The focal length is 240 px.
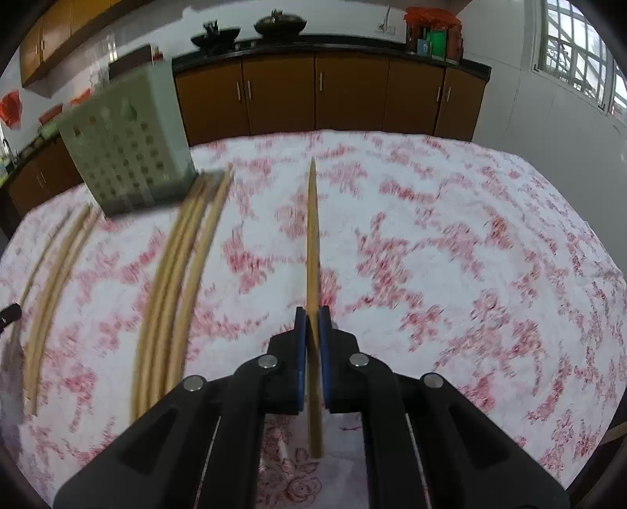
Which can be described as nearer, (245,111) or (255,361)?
(255,361)

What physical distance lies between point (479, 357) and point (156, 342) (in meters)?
0.205

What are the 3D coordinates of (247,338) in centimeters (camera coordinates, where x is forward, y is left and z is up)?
(13.2, 3.7, -4.8)

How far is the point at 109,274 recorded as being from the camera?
0.159m

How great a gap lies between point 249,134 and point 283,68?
44.2 cm

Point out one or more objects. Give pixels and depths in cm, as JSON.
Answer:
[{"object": "perforated green holder", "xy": [125, 157], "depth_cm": 16.7}]

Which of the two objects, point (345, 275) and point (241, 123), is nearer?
point (345, 275)

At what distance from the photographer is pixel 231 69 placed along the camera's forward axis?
93.5cm

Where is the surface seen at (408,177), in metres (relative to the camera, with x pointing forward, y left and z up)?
(0.249, -0.110, 0.089)

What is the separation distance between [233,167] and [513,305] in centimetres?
31.4

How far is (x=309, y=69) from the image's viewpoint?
1.000m

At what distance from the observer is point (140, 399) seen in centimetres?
9.8

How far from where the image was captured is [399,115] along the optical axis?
124.0 centimetres

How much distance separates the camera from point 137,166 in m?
0.180

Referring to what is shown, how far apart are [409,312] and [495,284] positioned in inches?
3.35

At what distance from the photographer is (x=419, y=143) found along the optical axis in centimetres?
32.1

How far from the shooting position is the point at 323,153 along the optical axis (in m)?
0.282
